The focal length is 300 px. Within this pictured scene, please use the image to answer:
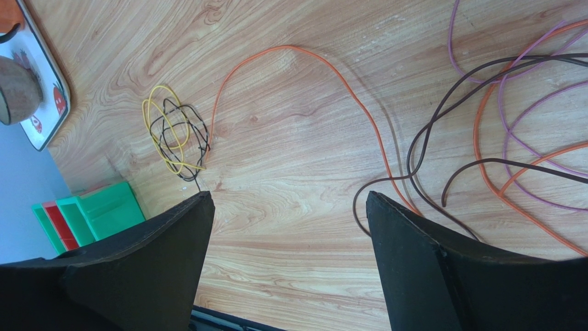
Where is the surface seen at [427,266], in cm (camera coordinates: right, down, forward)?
(3.8, 2.8, 8.1)

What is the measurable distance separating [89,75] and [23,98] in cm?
20.9

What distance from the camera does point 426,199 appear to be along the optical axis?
20.6cm

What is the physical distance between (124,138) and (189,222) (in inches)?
15.64

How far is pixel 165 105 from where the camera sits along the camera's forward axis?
1.149 ft

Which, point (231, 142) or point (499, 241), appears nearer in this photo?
point (499, 241)

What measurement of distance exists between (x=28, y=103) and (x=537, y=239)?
0.753m

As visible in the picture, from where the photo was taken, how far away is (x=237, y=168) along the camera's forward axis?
0.316 metres

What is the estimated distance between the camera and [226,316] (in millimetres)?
462

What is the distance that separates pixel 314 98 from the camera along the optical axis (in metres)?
0.230

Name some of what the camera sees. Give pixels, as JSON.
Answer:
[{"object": "orange cable", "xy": [295, 48]}]

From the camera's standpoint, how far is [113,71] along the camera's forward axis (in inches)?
15.51

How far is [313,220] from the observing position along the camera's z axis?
10.93 inches

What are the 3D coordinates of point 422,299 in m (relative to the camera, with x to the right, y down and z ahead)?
(0.038, 0.039, 0.085)

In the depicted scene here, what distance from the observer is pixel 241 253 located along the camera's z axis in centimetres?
37.0

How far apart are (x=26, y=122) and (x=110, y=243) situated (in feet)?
2.754

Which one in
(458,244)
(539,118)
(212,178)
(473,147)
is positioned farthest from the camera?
(212,178)
